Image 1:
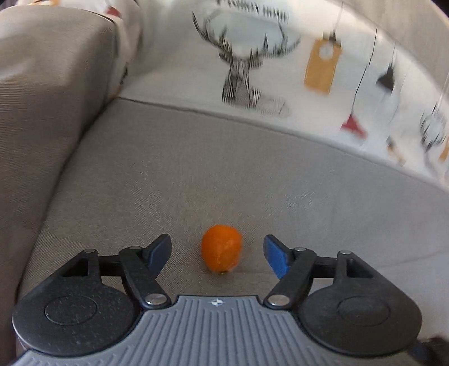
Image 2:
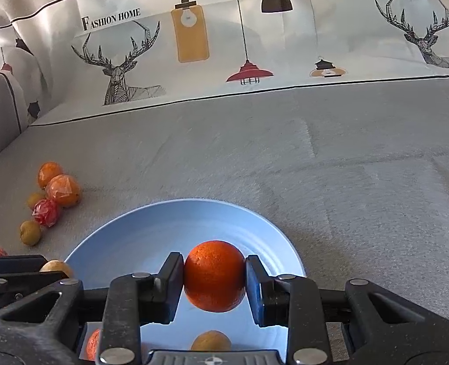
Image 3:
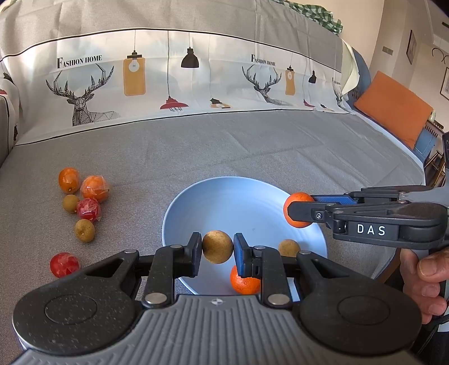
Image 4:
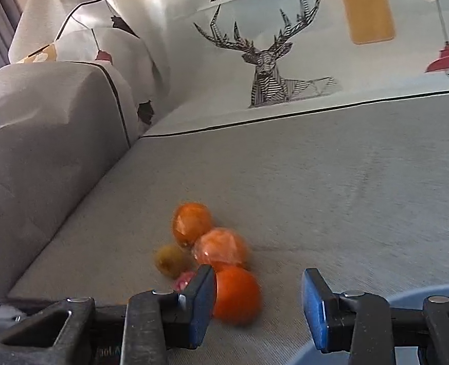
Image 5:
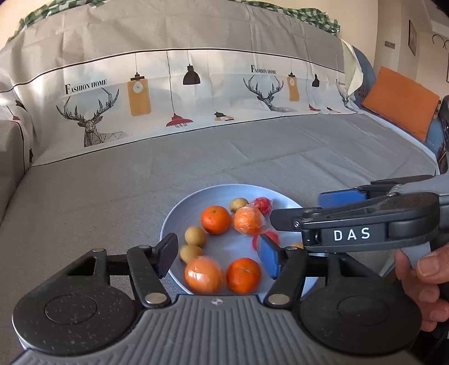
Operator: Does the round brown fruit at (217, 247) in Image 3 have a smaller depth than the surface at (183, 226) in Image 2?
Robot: yes
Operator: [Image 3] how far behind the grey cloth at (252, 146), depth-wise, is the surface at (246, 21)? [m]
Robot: approx. 0.112 metres
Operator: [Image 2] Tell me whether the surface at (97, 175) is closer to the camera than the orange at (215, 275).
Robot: no
